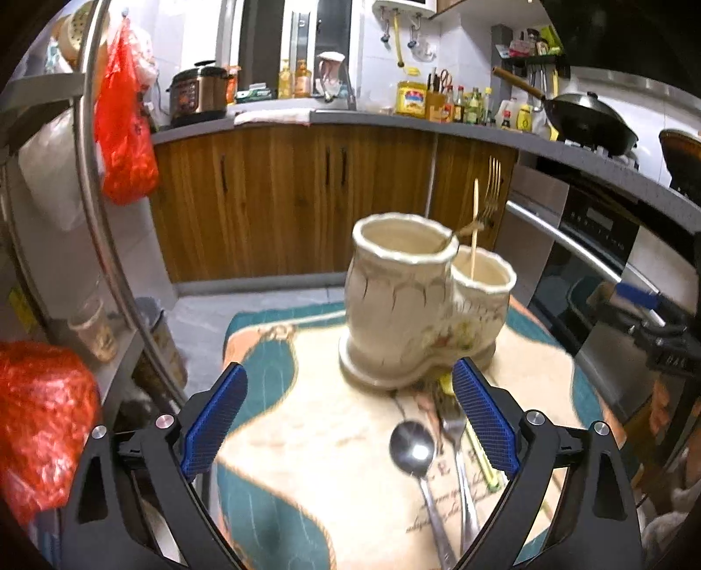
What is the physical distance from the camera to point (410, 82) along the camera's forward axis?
108.4cm

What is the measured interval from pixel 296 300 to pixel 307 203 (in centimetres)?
43.8

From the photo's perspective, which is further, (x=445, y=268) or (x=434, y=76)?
(x=434, y=76)

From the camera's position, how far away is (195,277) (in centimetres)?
111.7

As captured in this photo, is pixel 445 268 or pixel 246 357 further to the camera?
pixel 246 357

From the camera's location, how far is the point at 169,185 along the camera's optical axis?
33.34 inches

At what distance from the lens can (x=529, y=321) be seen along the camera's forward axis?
0.350m

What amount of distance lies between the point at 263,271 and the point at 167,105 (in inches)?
37.11

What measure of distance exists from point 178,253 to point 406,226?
3.766ft

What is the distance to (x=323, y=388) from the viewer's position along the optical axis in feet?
0.847

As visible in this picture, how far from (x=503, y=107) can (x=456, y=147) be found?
58.7 cm

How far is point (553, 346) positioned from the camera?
0.303m

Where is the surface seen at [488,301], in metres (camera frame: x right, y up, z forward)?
(0.123, -0.010, 0.219)

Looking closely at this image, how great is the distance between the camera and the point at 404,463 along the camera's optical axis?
0.192 metres

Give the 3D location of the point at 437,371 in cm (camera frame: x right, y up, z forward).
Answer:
(9.7, -9.1, 28.3)

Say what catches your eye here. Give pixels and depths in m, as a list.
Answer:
- patterned mat (307, 439): 0.212 m

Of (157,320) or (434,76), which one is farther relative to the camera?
(434,76)

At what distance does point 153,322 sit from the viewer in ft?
2.063
